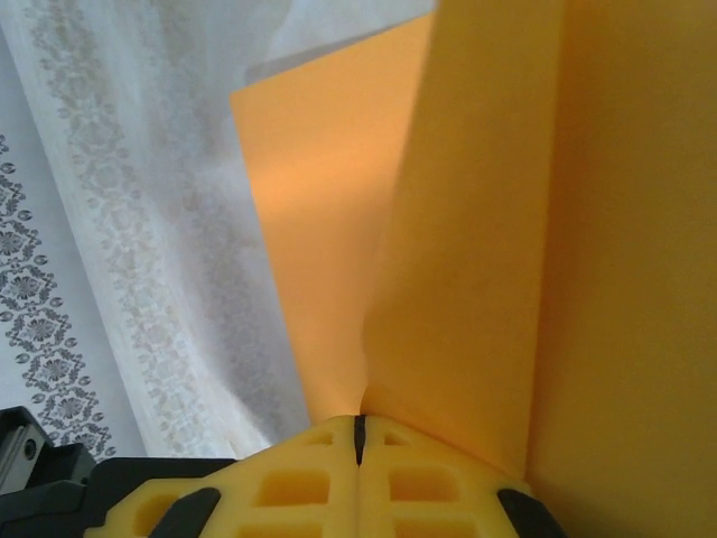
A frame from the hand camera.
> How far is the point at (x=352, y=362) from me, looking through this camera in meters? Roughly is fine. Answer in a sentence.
Its depth is about 0.10 meters.
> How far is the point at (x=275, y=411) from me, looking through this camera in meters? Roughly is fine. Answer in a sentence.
Its depth is about 0.15 meters.
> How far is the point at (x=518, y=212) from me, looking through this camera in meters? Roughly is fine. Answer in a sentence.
Its depth is about 0.06 meters.
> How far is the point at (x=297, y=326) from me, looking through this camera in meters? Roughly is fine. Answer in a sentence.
Its depth is about 0.12 meters.
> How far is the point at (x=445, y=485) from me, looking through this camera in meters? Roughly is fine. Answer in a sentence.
Its depth is about 0.07 meters.
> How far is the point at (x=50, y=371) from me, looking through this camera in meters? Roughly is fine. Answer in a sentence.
Its depth is about 0.59 meters.
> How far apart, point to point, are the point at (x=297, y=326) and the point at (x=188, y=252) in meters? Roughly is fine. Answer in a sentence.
The distance is about 0.08 meters.
